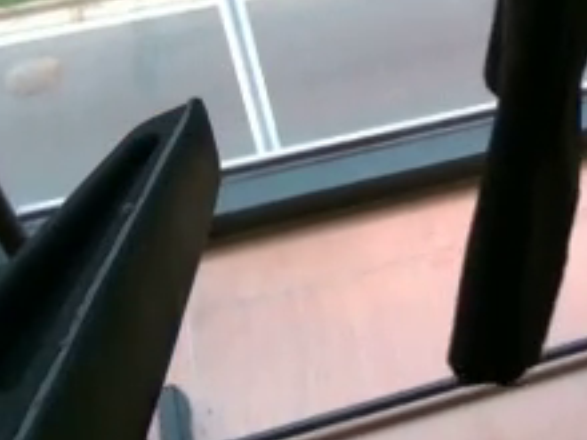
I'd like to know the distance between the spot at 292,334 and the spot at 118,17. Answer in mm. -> ~535 millimetres
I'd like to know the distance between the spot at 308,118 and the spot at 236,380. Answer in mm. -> ~442 millimetres
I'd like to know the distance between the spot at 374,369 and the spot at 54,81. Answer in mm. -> ~630 millimetres
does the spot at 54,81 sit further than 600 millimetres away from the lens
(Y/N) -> Y
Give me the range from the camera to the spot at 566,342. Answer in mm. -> The spot at 566,342 sits about 1303 millimetres away.
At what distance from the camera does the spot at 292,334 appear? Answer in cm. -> Looks like 138.8 centimetres.
